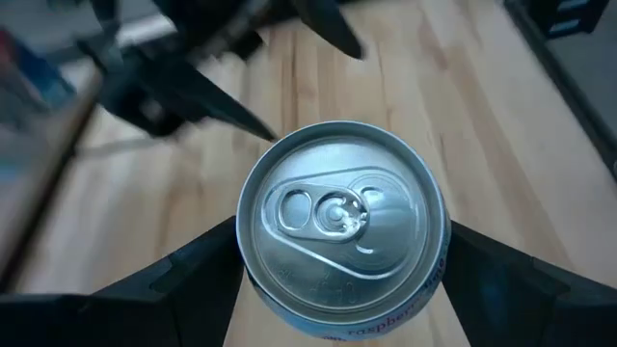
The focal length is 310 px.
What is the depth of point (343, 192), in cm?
8.3
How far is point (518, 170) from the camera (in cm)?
31.3
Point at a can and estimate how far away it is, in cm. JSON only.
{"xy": [343, 220], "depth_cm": 8.0}
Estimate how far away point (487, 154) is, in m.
0.331
